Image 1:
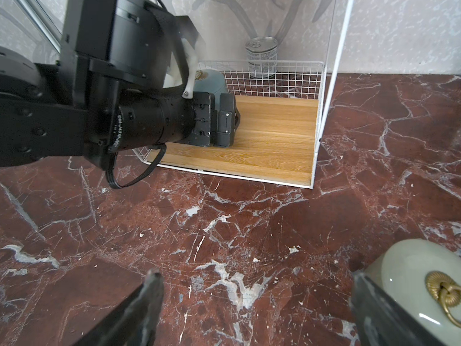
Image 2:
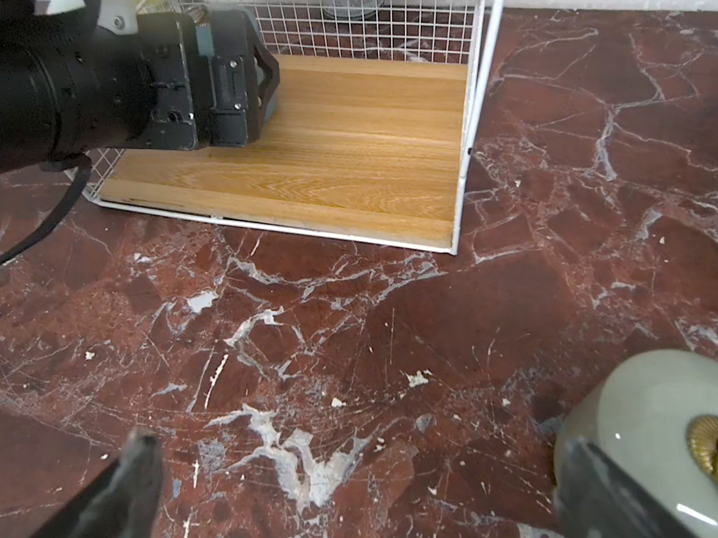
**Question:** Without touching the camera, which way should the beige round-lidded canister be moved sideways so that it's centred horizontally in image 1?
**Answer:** left

